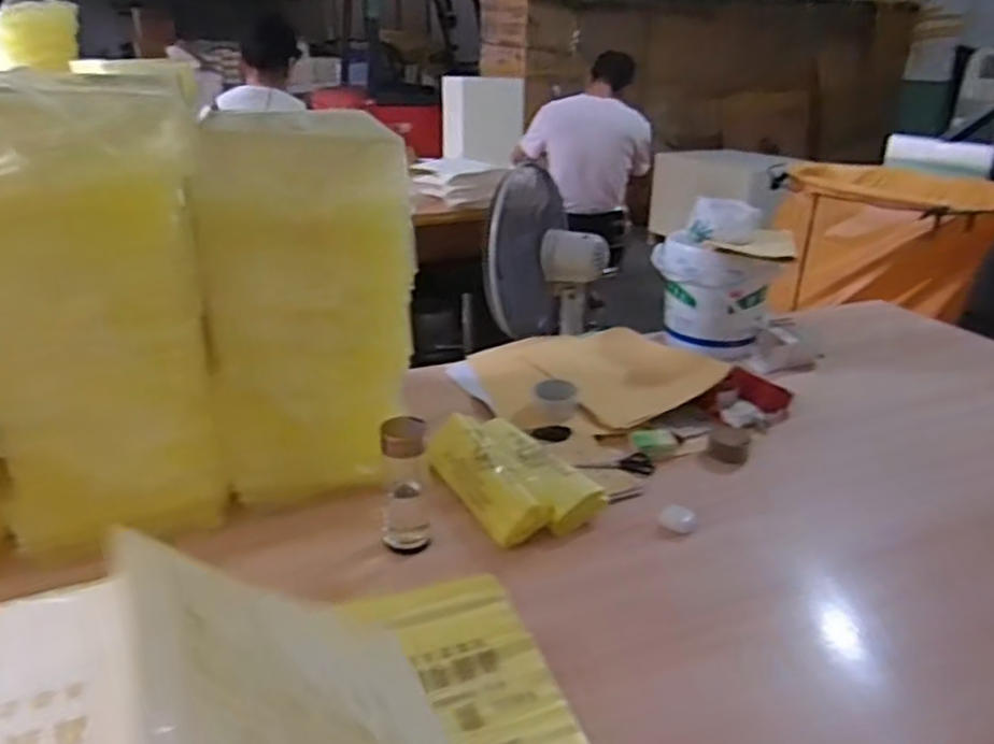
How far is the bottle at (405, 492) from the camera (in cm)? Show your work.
Opposite edges: (403, 415), (407, 554)
Actual size across the view ≈ 19.5 cm
Apparent size = √((407 - 403)² + (554 - 415)²) = 139 px
Focal length ≈ 730 px
Depth = focal length · actual size / apparent size = 730 · 19.5 / 139 = 102.4 cm
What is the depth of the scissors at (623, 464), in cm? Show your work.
Opposite edges: (578, 464), (654, 472)
Actual size across the view ≈ 12.8 cm
Apparent size = √((654 - 578)² + (472 - 464)²) = 76 px
Depth = focal length · actual size / apparent size = 730 · 12.8 / 76 = 122.9 cm
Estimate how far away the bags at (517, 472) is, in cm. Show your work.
Opposite edges: (439, 428), (574, 531)
Actual size across the view ≈ 27.0 cm
Apparent size = √((574 - 439)² + (531 - 428)²) = 170 px
Depth = focal length · actual size / apparent size = 730 · 27.0 / 170 = 115.9 cm
